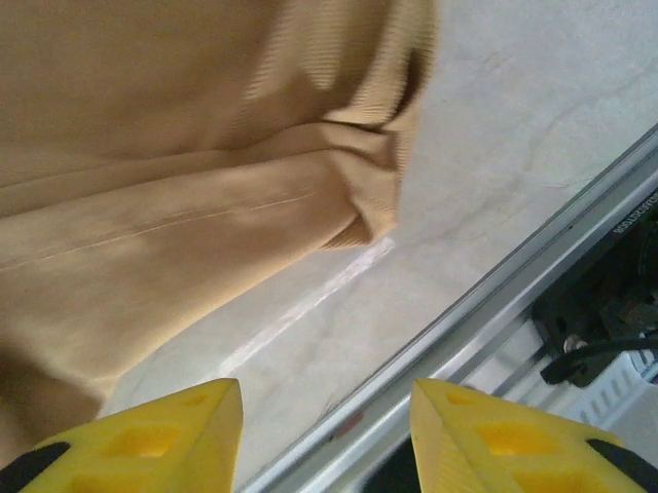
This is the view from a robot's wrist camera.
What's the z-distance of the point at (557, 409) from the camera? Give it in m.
approximately 0.263 meters
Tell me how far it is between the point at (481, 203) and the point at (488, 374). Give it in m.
approximately 0.102 meters
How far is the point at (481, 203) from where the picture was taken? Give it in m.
approximately 0.224 meters
